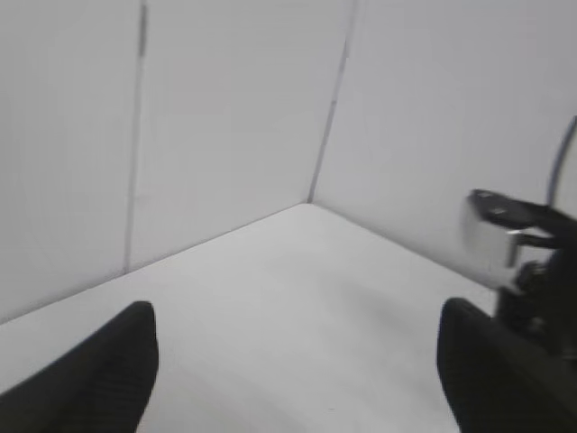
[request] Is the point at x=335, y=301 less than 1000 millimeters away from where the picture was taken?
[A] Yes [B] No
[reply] [A]
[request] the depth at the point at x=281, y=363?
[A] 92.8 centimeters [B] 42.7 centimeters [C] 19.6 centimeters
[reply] [B]
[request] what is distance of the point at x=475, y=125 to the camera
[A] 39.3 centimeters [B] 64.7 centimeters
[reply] [B]
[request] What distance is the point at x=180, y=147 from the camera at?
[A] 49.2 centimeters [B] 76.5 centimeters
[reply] [A]
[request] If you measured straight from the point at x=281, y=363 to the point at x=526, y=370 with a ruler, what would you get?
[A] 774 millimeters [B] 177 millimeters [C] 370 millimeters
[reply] [C]
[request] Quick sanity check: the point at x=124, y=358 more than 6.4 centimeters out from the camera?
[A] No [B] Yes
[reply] [B]
